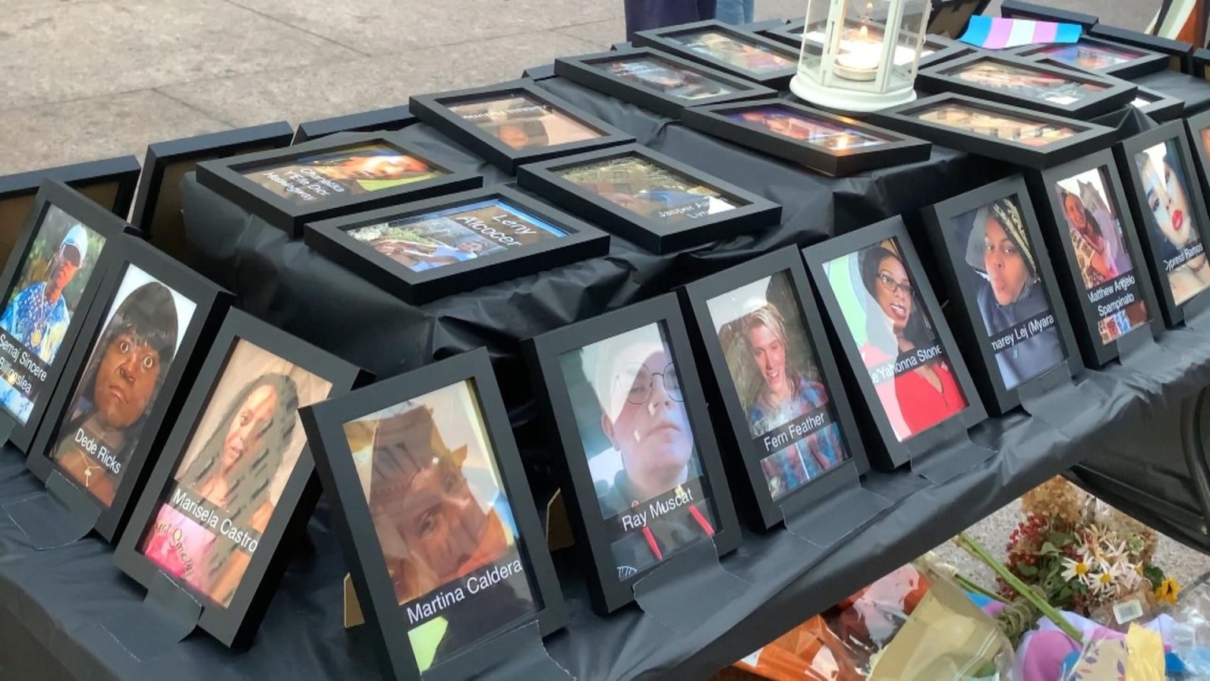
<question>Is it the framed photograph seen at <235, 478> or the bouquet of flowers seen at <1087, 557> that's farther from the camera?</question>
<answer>the bouquet of flowers</answer>
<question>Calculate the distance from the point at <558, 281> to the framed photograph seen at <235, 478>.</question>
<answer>0.24 m</answer>
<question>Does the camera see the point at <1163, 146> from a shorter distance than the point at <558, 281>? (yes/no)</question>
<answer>no</answer>
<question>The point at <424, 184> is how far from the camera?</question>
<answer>1.24 m</answer>
